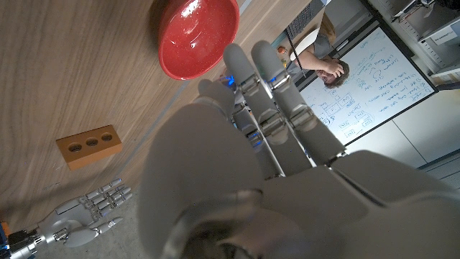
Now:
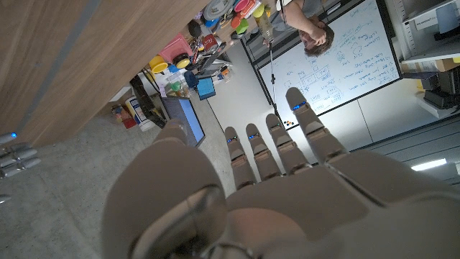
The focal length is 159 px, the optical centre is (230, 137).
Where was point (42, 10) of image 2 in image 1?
[149, 109]
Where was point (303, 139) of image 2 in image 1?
hidden
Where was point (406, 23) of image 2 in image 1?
[422, 41]
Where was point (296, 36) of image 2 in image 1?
[311, 73]
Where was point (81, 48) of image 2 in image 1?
[160, 124]
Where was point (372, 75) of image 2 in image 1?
[401, 94]
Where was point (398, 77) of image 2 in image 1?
[433, 90]
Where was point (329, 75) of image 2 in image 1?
[353, 102]
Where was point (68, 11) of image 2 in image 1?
[161, 105]
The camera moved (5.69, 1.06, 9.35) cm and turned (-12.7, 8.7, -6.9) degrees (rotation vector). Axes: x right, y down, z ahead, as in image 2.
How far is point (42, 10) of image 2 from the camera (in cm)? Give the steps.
Match in image 1: (149, 109)
Lens distortion: small, but non-square pixels can throw off triangulation
Estimated depth ≈ 27.7 cm
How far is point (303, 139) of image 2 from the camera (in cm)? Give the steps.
Match in image 1: hidden, so can't triangulate
Estimated depth ≈ 224.3 cm
